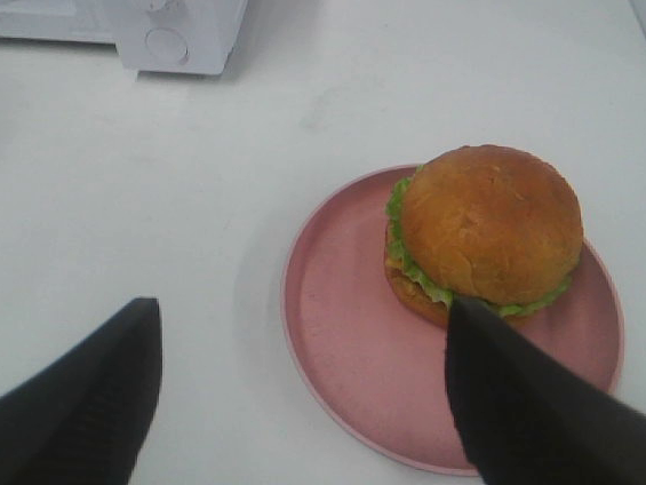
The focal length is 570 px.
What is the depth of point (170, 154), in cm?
48.2
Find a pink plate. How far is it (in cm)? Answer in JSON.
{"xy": [340, 315], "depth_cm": 38.0}
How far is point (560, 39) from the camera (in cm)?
57.4
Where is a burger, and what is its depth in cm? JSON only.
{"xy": [488, 223], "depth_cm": 29.9}
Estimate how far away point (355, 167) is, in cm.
47.0
